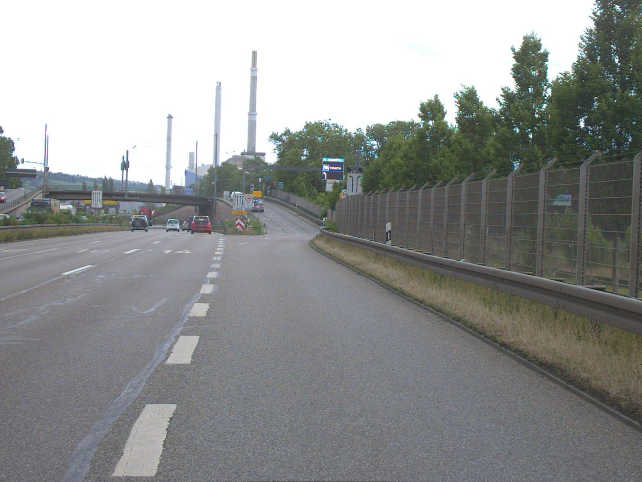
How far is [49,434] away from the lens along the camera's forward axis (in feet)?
31.4

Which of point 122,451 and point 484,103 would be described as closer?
point 122,451

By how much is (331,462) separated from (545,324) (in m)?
8.06

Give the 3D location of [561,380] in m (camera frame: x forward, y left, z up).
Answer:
(12.34, -2.16, -1.24)

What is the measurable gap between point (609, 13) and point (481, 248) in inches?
221

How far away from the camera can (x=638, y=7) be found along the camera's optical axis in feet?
91.5

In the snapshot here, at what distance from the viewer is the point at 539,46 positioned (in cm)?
3606

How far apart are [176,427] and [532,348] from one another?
5.59 metres

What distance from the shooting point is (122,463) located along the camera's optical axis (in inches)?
331

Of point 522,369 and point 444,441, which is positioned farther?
point 522,369

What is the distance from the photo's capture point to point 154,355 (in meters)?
14.9

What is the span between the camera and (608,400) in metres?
10.9

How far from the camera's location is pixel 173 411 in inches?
422

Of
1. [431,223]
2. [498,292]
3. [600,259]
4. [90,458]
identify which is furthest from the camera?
[431,223]

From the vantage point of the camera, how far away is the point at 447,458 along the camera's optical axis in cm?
864

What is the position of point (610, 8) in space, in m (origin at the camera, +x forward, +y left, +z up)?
(28.17, -5.93, 4.72)

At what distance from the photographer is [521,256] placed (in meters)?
22.7

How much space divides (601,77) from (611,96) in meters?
0.54

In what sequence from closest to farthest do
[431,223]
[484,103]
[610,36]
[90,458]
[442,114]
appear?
[90,458] → [610,36] → [431,223] → [484,103] → [442,114]

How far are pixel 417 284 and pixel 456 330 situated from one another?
29.9 ft

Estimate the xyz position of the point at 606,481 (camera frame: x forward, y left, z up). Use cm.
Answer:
(803, -166, -139)

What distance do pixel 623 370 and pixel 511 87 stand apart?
82.2 ft

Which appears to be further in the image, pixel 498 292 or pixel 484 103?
pixel 484 103
